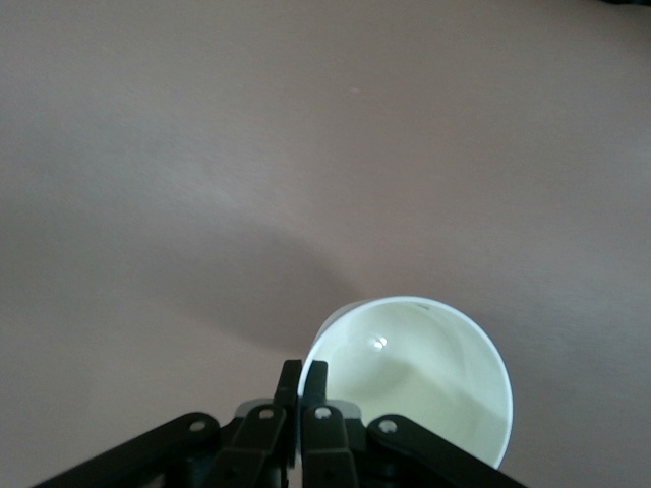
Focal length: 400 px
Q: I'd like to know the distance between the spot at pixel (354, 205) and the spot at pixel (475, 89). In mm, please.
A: Straight line: 108 millimetres.
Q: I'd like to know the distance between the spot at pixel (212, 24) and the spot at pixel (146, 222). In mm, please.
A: Straight line: 141 millimetres.
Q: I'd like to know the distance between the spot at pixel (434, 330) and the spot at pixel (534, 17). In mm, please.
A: Straight line: 212 millimetres.
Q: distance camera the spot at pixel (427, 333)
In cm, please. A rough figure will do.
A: That's 19 centimetres.
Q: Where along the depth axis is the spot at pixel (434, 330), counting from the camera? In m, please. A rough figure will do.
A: I'd say 0.19 metres.
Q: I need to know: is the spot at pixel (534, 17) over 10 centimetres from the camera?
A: Yes.
